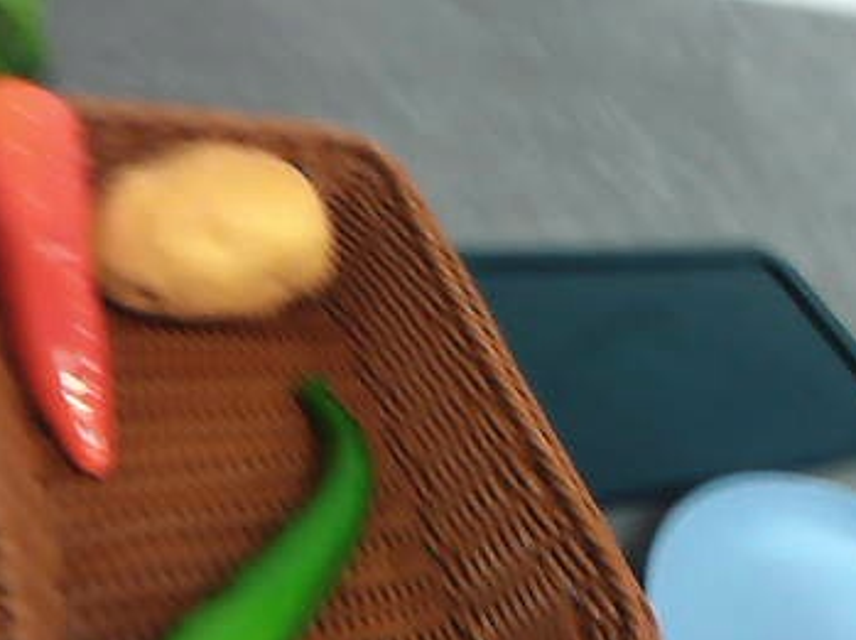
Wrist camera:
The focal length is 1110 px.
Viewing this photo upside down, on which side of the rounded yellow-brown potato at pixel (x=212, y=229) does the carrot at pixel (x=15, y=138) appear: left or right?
right
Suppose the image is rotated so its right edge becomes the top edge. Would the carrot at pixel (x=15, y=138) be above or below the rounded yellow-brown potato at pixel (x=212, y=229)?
below
